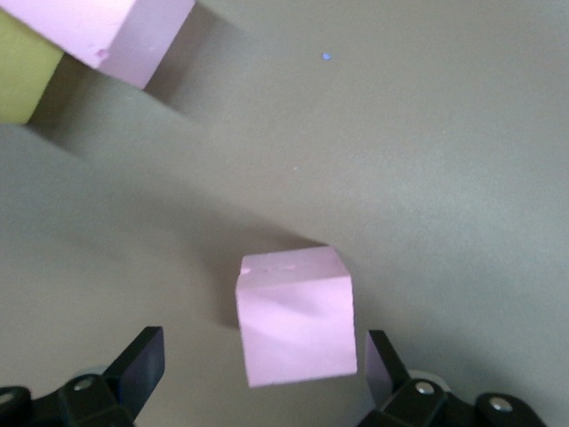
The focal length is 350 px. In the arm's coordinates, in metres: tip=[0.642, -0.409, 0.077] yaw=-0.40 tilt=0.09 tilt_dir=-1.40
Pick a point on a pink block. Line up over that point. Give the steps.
Pink block: at (298, 325)
Going straight down, the gripper lands at: (266, 325)
Gap right in the picture ~ 0.017 m
Gap up in the picture ~ 0.000 m
Picture right, in the arm's axes = (cos(yaw), sin(yaw)) = (cos(-0.40), sin(-0.40)) = (0.921, -0.389)
Picture up, in the arm's axes = (-sin(yaw), cos(yaw)) = (0.389, 0.921)
Move = gap right * picture right + gap up * picture up = 0.017 * (0.921, -0.389) + 0.000 * (0.389, 0.921) = (0.016, -0.007) m
Target = tip + move = (0.642, -0.409) + (0.016, -0.007) = (0.658, -0.416) m
Length of the move = sqrt(0.016**2 + (-0.007)**2) = 0.017 m
Lined up before the move (within 0.02 m)? 0.017 < 0.02, so yes
